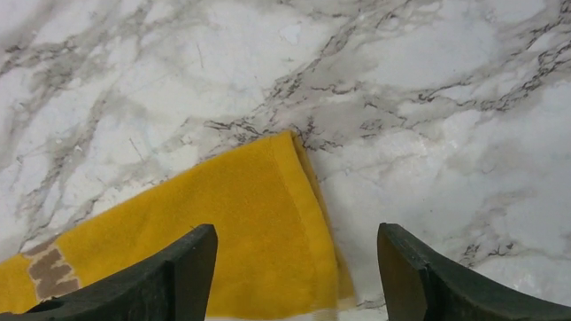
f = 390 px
Q: How far left or right of the fingertips is the yellow towel near (248, 191)?
A: 36 mm to the left
Q: how far ahead of the gripper tips is the yellow towel near (248, 191) along its axis
A: roughly 78 mm
